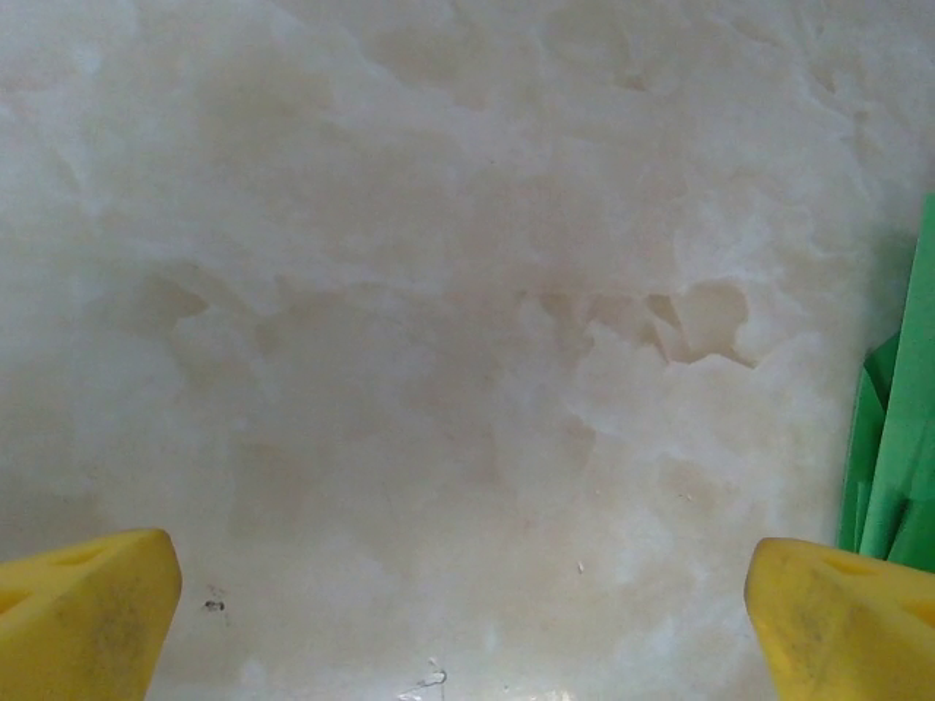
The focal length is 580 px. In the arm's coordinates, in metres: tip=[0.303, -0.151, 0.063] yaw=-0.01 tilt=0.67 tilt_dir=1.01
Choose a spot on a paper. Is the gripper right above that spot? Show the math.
Paper: at (899, 440)
Spot straight below the gripper: (381, 514)
Error right in the picture ≈ 0.166 m
Error up in the picture ≈ 0.016 m
Picture right, in the arm's axes = (cos(yaw), sin(yaw)) = (cos(-0.01), sin(-0.01)) = (1.000, -0.010)
Picture up, in the arm's axes = (-sin(yaw), cos(yaw)) = (0.010, 1.000)
Move = error right × picture right + error up × picture up = 0.166 × (1.000, -0.010) + 0.016 × (0.010, 1.000) = (0.166, 0.014) m
New position = tip + move = (0.303, -0.151) + (0.166, 0.014) = (0.469, -0.137) m
Distance to move = √(0.166² + 0.014²) = 0.167 m
Lined up (within 0.02 m)? 0.167 ≥ 0.02, so no
